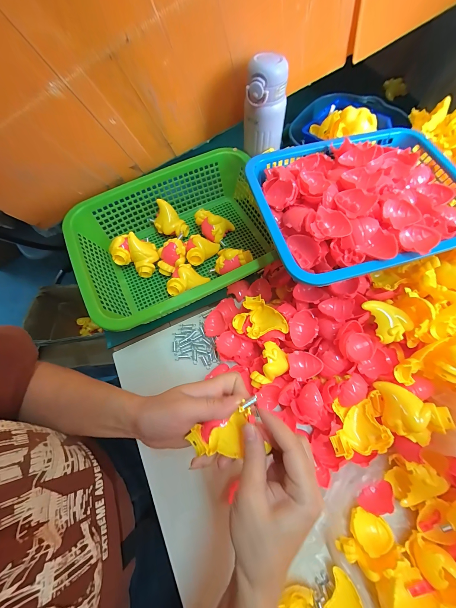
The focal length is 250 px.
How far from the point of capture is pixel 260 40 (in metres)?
0.370

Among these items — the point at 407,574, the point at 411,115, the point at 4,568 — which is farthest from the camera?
the point at 411,115

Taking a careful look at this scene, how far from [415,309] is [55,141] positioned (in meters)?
0.590

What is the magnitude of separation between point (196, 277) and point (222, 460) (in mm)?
276

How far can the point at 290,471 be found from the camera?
0.200m

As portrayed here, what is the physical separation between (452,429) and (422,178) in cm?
32.8

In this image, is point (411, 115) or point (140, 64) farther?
point (411, 115)

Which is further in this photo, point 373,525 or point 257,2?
point 257,2

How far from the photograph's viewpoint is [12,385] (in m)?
0.264

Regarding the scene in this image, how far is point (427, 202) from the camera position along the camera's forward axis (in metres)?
0.307

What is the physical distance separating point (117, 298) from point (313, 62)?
1.696ft

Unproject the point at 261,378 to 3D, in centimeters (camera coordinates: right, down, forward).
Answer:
(4.7, 10.5, 34.3)

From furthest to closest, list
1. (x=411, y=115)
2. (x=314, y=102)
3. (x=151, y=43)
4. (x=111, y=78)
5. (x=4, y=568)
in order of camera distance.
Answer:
(x=314, y=102) > (x=411, y=115) > (x=111, y=78) > (x=151, y=43) > (x=4, y=568)

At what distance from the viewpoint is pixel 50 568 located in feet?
0.669

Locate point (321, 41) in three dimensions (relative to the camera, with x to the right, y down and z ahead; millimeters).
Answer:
(148, -414, 388)

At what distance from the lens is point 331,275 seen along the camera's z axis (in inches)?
10.92

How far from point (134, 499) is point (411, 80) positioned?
105.2 cm

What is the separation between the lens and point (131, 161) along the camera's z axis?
18.32 inches

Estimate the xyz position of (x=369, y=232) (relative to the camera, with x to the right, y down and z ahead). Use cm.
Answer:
(16.9, -8.5, 29.2)

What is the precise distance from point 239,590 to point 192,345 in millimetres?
271

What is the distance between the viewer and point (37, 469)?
0.226 m

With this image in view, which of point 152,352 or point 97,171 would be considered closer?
point 152,352

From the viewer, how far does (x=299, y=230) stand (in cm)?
30.8
